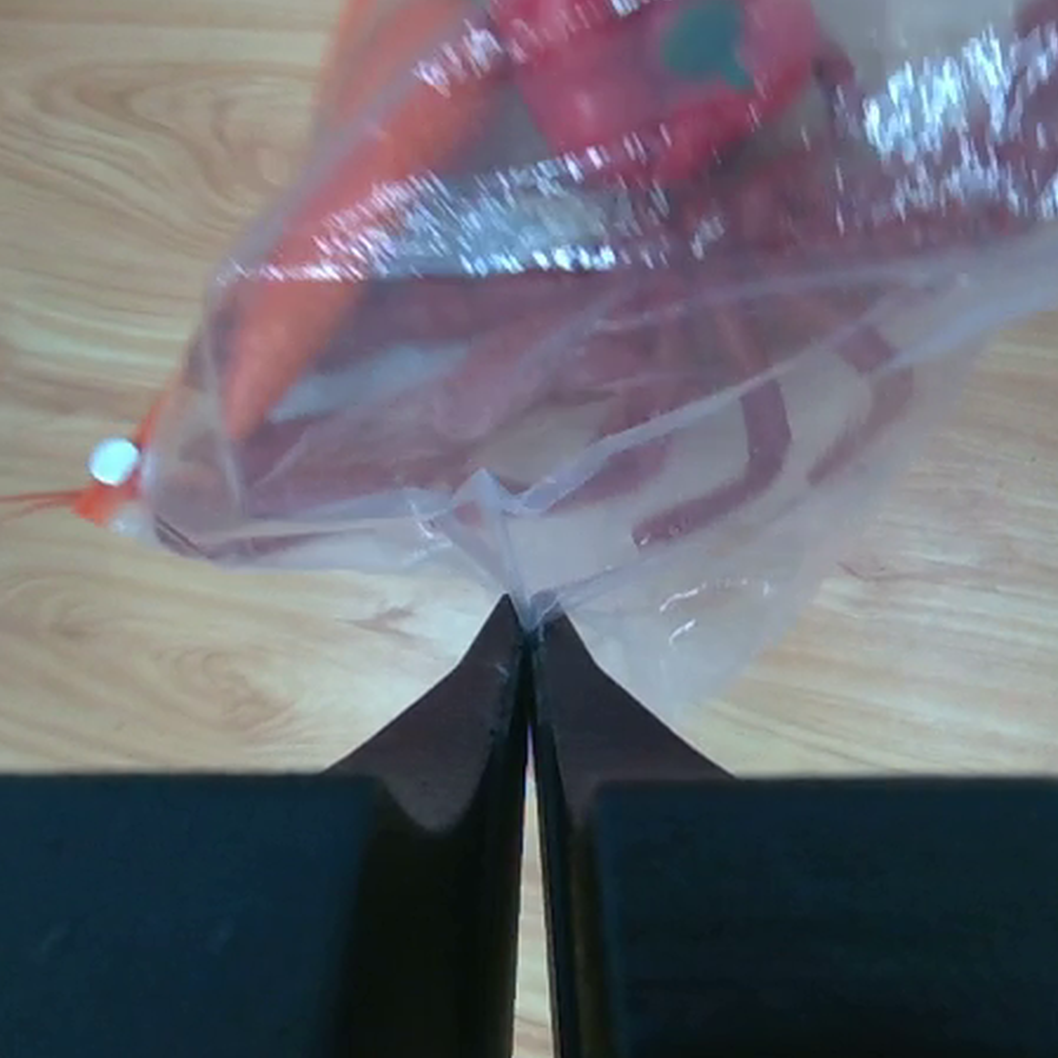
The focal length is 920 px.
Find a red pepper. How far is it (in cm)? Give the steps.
Pixel: (658, 45)
Edges: (512, 58), (818, 58)
Size in pixels = 818 - 512 = 306 px
Real size: about 7.9 cm
Distance from the camera = focal length * real size / size in pixels = 920 * 7.9 / 306 = 23.8 cm
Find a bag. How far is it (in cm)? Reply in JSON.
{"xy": [665, 222], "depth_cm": 24.9}
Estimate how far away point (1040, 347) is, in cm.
26.2
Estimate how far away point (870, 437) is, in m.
0.271
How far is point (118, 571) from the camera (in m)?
0.348
